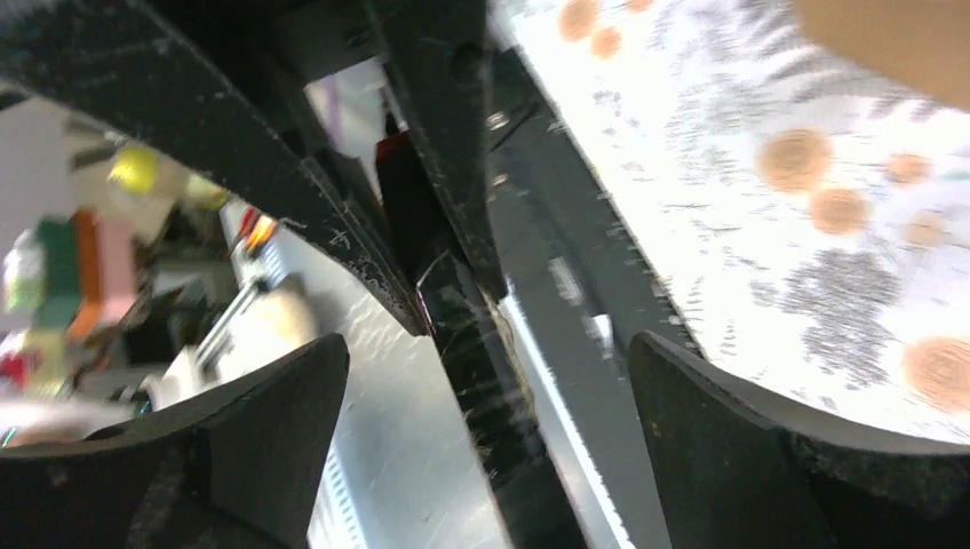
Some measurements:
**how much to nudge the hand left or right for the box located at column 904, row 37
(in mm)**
right: 240 millimeters

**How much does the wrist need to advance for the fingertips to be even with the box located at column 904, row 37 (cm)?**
~20.8 centimeters

